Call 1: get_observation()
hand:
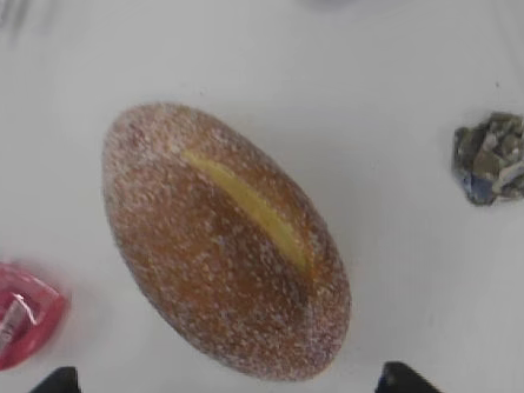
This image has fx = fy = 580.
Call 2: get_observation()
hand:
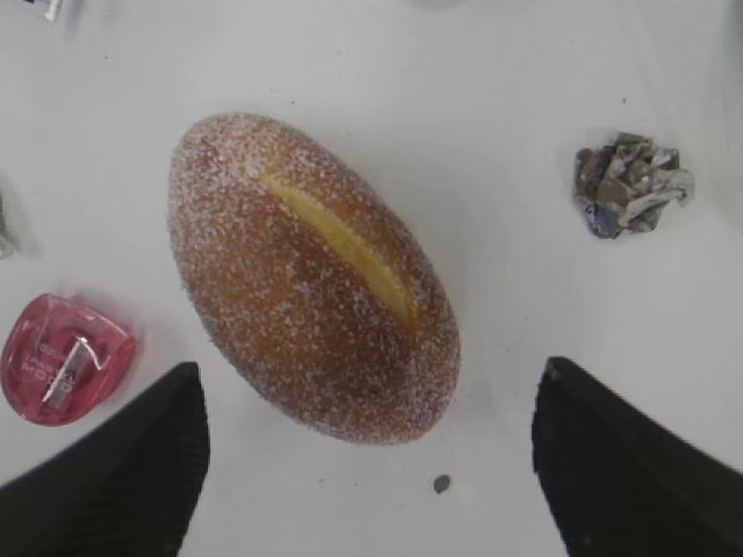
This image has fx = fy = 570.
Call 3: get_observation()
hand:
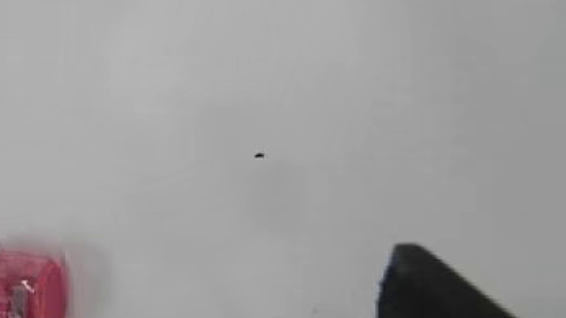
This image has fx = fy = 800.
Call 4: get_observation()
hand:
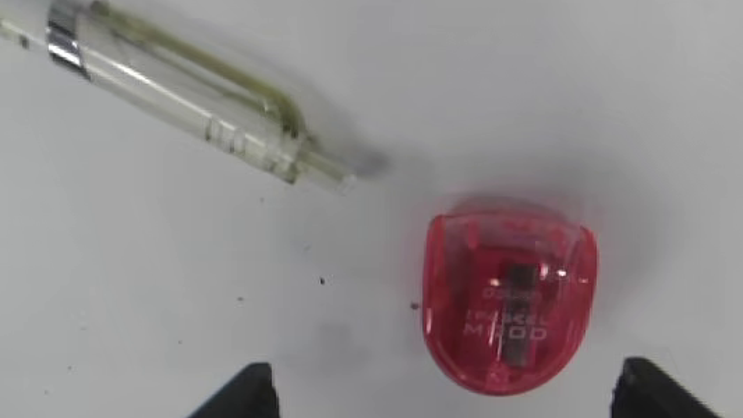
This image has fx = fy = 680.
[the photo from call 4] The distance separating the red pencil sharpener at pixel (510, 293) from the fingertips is 3.0 cm.
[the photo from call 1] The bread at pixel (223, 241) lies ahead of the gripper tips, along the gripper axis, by 5.9 cm.
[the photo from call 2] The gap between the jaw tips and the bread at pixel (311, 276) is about 3.3 cm.
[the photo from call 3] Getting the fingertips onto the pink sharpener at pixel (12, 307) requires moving 5.1 cm left, 11.5 cm down and 13.7 cm forward.
